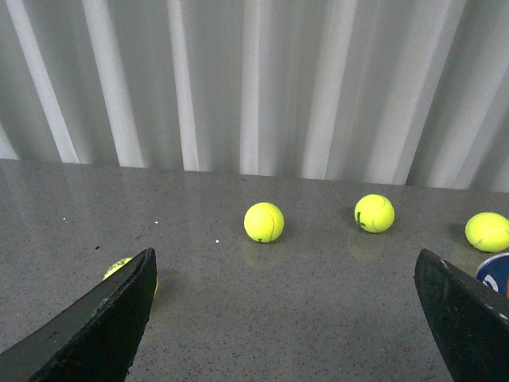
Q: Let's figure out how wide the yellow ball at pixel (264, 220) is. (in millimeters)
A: approximately 65 millimetres
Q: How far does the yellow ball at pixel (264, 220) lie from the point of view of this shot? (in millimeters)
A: approximately 515 millimetres
